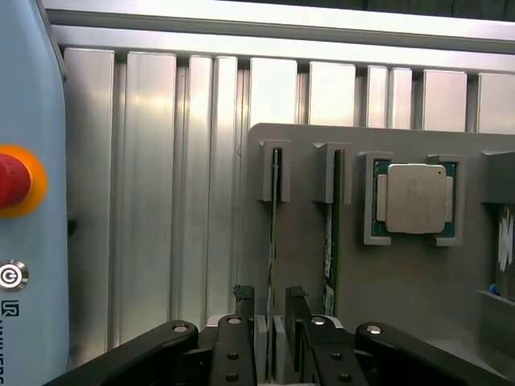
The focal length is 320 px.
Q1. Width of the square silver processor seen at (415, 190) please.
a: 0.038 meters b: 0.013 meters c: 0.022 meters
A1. a: 0.038 meters

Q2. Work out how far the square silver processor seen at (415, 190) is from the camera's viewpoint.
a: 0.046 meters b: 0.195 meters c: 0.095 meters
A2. b: 0.195 meters

